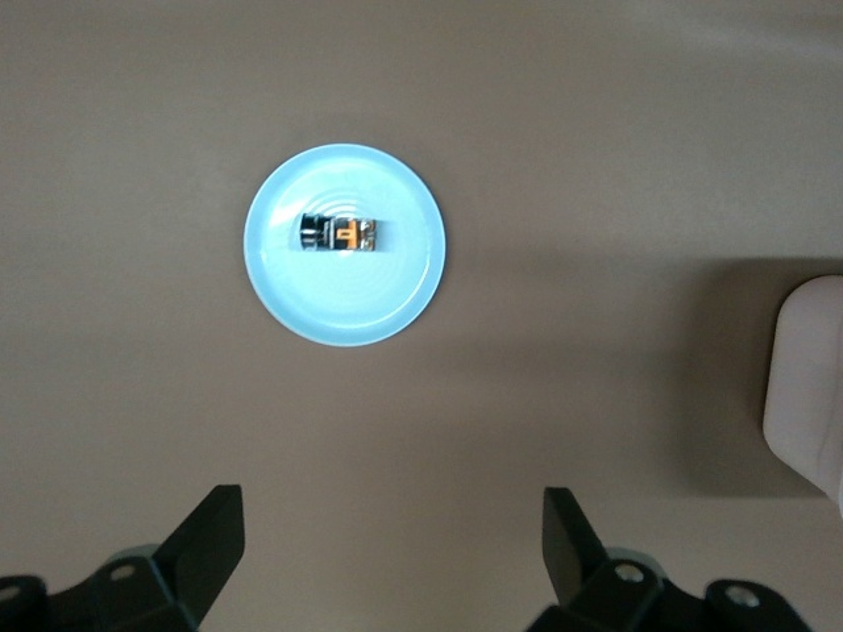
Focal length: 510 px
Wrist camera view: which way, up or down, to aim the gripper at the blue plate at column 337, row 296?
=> Up
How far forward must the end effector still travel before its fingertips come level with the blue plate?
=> 33.6 cm
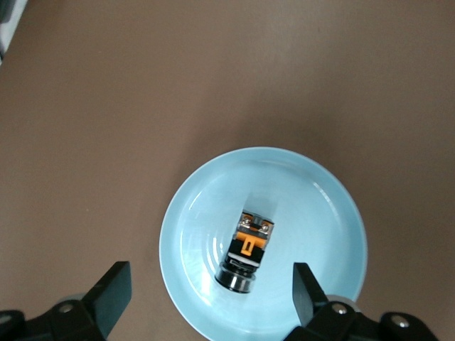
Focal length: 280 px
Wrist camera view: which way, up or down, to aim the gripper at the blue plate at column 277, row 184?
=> Up
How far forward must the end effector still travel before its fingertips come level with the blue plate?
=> 10.1 cm
